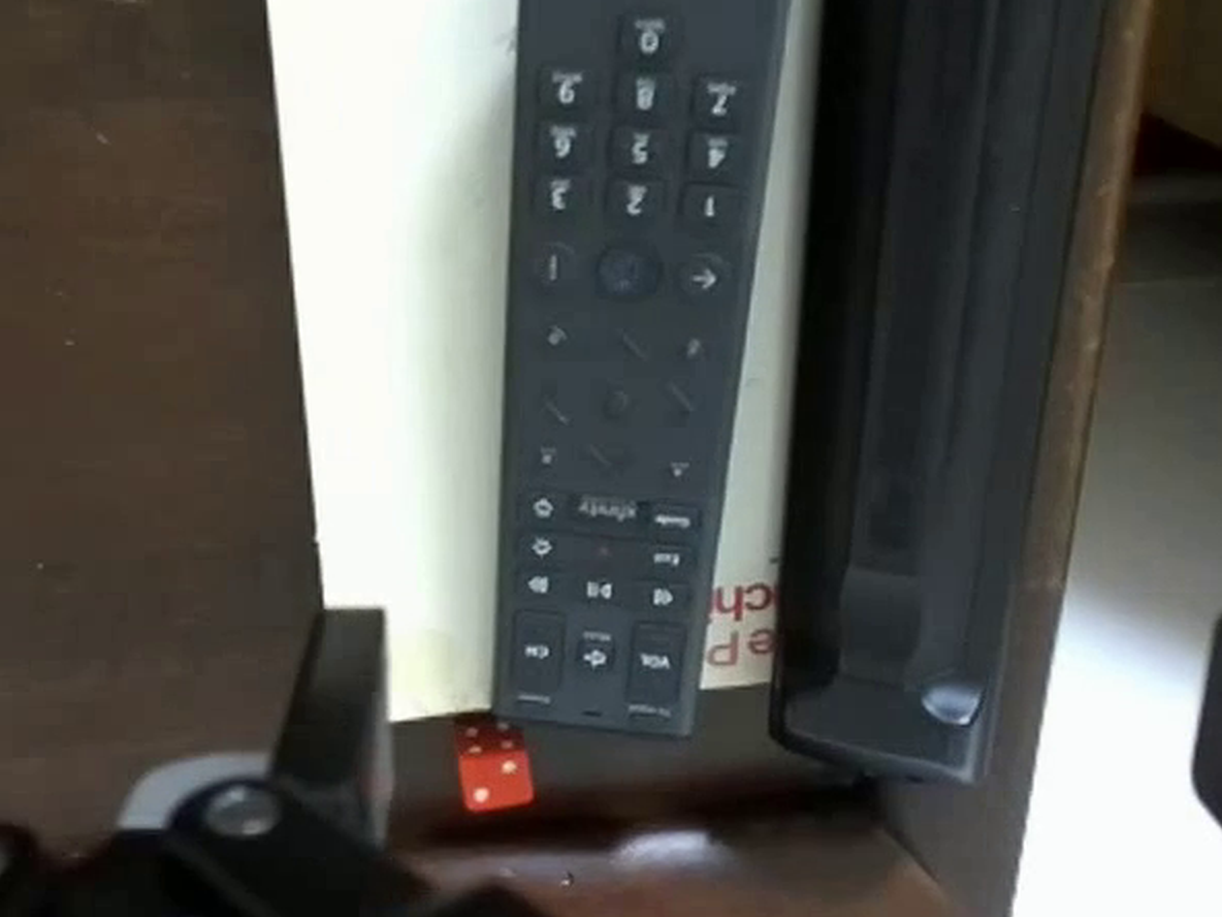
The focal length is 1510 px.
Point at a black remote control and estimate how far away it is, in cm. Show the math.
Location: (636, 310)
Endpoints: (506, 295), (747, 316)
Size in the image = sqrt((747 - 506)^2 + (316 - 295)^2) = 242 px
True size: about 4.5 cm
Distance from the camera = focal length * true size / size in the image = 1510 * 4.5 / 242 = 28.1 cm
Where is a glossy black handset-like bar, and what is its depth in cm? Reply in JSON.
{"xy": [944, 250], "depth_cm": 27.3}
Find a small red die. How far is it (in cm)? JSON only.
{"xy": [494, 767], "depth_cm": 34.6}
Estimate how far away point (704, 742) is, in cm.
35.9
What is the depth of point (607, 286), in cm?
27.8
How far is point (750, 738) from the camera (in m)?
0.361
